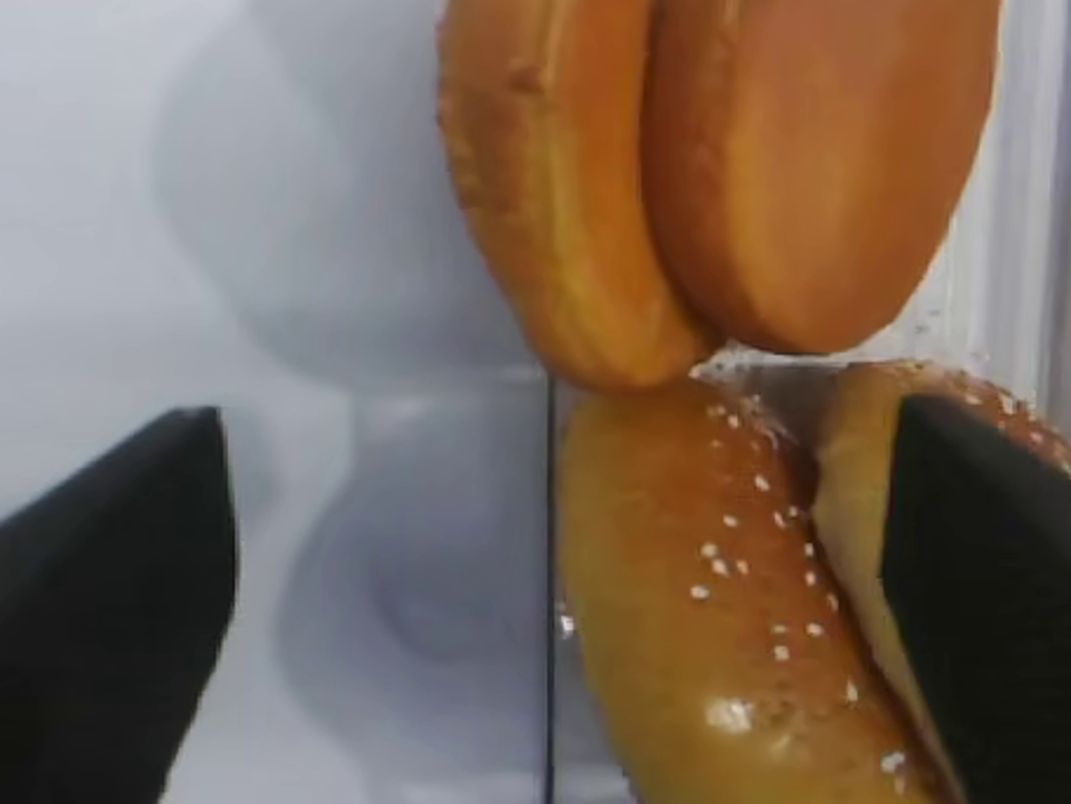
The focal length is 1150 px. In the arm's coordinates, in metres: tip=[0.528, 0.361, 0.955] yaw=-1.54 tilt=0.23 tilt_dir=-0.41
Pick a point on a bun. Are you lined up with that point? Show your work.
Bun: pixel (764, 744)
Spot straight below the gripper: (491, 302)
Offset right in the image ~ 0.032 m
Offset up in the image ~ -0.046 m
Image right, in the arm's axes = (cos(yaw), sin(yaw)) = (cos(-1.54), sin(-1.54)) = (0.031, -1.000)
Image up, in the arm's axes = (-sin(yaw), cos(yaw)) = (1.000, 0.031)
Move = offset right * image right + offset up * image up = 0.032 * (0.031, -1.000) + (-0.046) * (1.000, 0.031) = (-0.045, -0.033) m
Target = tip + move = (0.528, 0.361) + (-0.045, -0.033) = (0.483, 0.328) m
Distance to move = sqrt((-0.045)**2 + (-0.033)**2) = 0.056 m
Lined up (within 0.02 m)? 0.056 >= 0.02, so no
